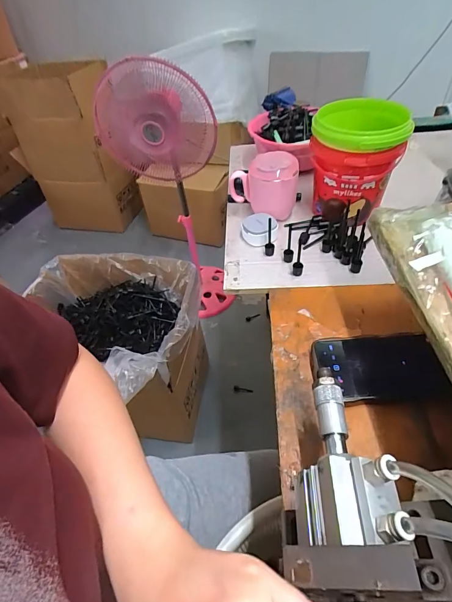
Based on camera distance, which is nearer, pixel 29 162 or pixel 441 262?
pixel 441 262

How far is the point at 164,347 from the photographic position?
762mm

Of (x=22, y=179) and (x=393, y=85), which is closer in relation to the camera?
(x=393, y=85)

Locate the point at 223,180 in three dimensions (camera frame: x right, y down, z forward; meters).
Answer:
(-0.012, -0.533, 1.537)

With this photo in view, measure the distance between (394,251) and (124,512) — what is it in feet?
0.991

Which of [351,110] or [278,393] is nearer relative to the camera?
[278,393]

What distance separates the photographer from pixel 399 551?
0.186 metres

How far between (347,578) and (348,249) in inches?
16.30

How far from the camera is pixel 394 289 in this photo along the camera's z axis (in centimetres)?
45.9

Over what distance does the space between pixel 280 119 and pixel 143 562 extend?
0.737m

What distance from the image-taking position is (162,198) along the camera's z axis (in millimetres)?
1568

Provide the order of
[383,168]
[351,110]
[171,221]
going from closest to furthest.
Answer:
[383,168] < [351,110] < [171,221]

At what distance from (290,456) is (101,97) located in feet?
3.539

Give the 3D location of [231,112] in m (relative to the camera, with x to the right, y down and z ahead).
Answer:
(0.027, -0.862, 1.592)

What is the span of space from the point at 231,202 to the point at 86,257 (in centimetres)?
56.5

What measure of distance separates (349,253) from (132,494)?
0.415 meters

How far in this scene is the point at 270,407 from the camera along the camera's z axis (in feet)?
3.566

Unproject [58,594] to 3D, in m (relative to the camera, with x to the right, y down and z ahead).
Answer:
(-0.077, 0.135, 0.160)

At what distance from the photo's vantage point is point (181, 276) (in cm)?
96.2

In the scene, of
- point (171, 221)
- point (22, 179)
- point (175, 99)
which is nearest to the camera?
point (175, 99)

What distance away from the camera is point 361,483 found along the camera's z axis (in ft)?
0.740

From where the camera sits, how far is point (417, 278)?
0.289 meters

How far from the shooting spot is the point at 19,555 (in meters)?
0.164
